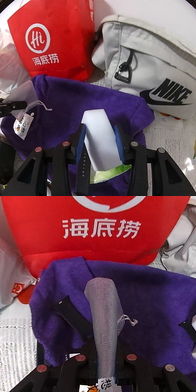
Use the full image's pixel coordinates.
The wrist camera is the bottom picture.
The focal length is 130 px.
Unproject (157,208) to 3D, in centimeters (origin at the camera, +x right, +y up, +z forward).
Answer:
(7.1, 10.6, 11.3)

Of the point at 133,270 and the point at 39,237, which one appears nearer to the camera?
the point at 39,237

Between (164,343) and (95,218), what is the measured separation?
195 mm

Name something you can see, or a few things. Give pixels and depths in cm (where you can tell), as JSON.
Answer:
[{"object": "red paper bag", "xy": [99, 211], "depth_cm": 11.4}, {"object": "black watch strap", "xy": [74, 317], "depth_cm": 16.0}, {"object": "purple towel", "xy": [157, 303], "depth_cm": 19.4}, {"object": "grey mesh drawstring pouch", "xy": [105, 315]}]

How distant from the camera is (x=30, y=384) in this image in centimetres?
4.9

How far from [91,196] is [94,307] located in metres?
0.110

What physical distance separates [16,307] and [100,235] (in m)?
0.160

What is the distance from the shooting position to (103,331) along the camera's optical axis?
9.2 cm

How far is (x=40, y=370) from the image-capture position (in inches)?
2.37

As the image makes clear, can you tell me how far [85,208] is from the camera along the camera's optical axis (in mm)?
108

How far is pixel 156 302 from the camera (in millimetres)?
194

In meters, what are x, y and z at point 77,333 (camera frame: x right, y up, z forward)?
(-0.027, -0.051, 0.152)

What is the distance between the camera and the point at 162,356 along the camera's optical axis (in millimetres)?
150

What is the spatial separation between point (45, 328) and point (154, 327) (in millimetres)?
152

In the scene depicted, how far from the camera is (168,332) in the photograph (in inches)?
6.72

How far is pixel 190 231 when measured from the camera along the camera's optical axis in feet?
0.504

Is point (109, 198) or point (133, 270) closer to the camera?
point (109, 198)

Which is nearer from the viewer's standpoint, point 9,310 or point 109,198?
point 109,198
